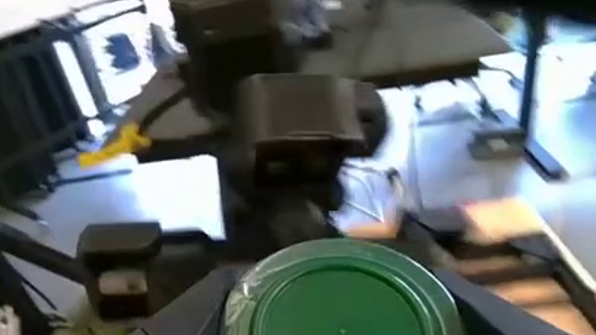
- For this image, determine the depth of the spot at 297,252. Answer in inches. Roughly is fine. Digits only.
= 3
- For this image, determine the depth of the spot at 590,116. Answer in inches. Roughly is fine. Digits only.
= 105
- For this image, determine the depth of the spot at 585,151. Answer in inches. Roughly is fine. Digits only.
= 93
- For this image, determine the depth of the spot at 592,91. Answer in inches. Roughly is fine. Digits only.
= 113
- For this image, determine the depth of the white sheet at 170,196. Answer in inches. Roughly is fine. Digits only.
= 98
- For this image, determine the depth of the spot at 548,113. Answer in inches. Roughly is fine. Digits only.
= 109
